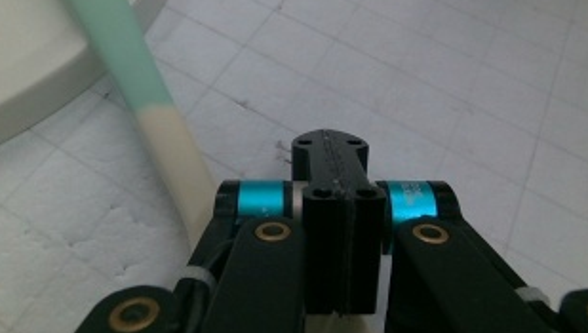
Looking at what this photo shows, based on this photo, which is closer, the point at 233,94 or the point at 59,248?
the point at 59,248

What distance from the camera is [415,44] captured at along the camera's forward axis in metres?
0.140

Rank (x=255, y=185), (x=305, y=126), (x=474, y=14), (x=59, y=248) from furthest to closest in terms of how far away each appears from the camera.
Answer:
(x=474, y=14)
(x=305, y=126)
(x=59, y=248)
(x=255, y=185)

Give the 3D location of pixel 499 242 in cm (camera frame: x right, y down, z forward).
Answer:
(5.5, 2.0, 11.3)

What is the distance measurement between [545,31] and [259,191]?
13.4 cm

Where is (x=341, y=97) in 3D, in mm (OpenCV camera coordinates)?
(15, -21, 127)

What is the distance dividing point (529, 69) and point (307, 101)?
8.0 cm

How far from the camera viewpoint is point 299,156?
0.090 meters

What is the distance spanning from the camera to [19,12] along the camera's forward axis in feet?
0.375

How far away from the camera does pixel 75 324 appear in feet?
0.304

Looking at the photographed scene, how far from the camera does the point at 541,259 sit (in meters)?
0.112

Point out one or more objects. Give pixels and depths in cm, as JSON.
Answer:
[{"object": "mint-green handle", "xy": [111, 23], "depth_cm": 10.8}]

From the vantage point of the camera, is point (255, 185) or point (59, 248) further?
point (59, 248)

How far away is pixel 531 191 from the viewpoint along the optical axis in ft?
0.396

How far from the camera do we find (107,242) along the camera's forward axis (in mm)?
101

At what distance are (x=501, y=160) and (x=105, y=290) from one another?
11.3 centimetres

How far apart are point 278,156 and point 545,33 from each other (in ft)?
0.367

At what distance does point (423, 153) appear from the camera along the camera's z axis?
0.122 metres
